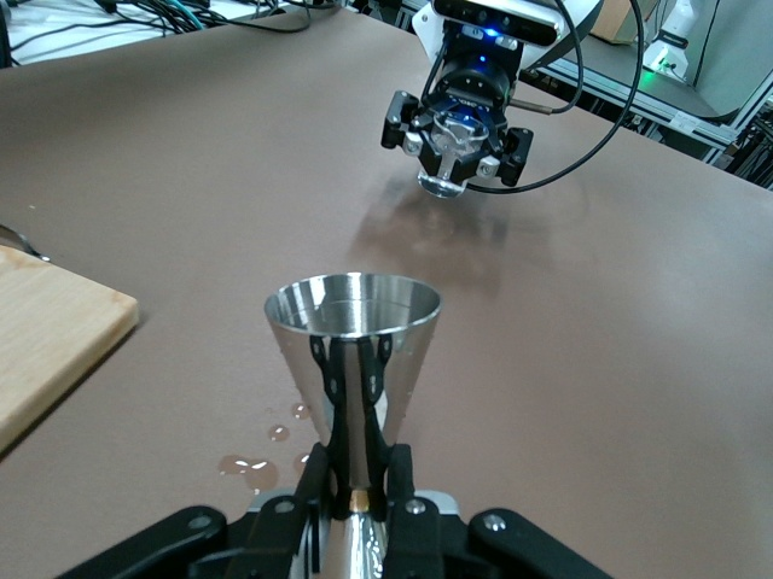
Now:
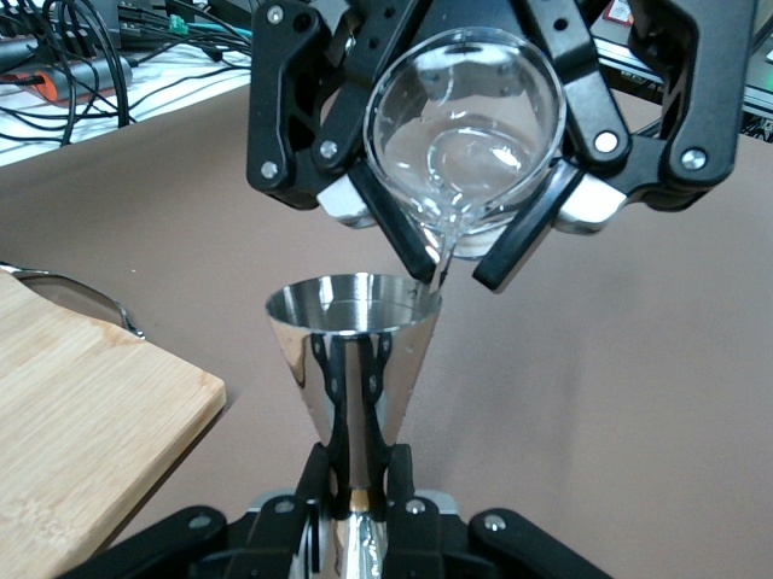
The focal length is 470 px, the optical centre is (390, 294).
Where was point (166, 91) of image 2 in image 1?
[53, 36]
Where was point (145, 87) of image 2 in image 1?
[28, 30]
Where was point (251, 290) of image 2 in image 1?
[159, 228]
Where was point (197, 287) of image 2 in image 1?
[103, 224]
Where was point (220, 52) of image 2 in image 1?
[114, 4]
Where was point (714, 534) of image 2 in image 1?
[559, 414]
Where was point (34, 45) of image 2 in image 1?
out of view
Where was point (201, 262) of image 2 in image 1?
[105, 202]
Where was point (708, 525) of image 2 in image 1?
[556, 408]
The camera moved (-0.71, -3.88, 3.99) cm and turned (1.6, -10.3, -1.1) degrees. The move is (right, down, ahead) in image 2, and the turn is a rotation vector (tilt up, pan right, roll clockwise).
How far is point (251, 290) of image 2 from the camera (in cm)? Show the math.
Same point in image 1: (159, 228)
Lens distortion: small
Without the rotation = (159, 228) rotated by (-1.6, 10.3, 1.1) degrees = (258, 242)
Parallax in y = 242 − 290 = -48 px
Pixels from centre = 242 − 294 = -52 px
Depth = (focal length × move down − pixels from centre × move ahead) ÷ parallax = (470 × (-3.88) − (-52) × 3.99) ÷ (-48) = (-1823.6 − (-207.48)) ÷ (-48) = -1616.12 ÷ (-48) = 33.7 cm
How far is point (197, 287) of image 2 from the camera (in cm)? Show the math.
Same point in image 1: (103, 224)
Lens distortion: small
Without the rotation = (103, 224) rotated by (-1.6, 10.3, 1.1) degrees = (210, 239)
Parallax in y = 239 − 287 = -48 px
Pixels from centre = 239 − 294 = -55 px
Depth = (focal length × move down − pixels from centre × move ahead) ÷ parallax = (470 × (-3.88) − (-55) × 3.99) ÷ (-48) = (-1823.6 − (-219.45)) ÷ (-48) = -1604.15 ÷ (-48) = 33.4 cm
